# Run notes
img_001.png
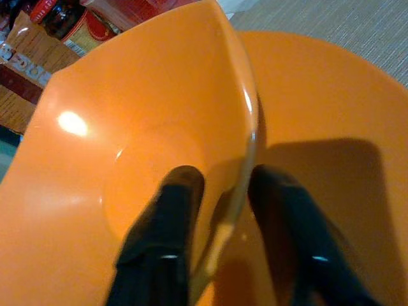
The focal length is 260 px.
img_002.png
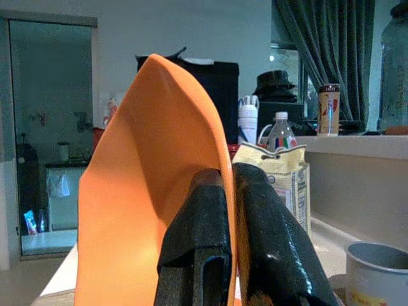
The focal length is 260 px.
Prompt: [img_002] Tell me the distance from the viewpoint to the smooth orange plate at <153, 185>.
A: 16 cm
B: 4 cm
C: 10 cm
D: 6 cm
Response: A

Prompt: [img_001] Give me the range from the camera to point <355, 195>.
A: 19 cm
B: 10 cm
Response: B

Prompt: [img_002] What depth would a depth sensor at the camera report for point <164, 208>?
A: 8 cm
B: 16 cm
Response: B

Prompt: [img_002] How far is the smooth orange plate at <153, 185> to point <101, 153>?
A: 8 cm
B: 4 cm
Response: B

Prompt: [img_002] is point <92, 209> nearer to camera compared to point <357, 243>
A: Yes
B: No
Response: A

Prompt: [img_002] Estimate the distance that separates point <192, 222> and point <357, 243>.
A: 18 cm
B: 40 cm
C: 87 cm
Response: B

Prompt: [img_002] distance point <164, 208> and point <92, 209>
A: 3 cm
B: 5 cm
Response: B

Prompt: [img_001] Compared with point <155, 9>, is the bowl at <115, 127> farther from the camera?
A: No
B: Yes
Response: A

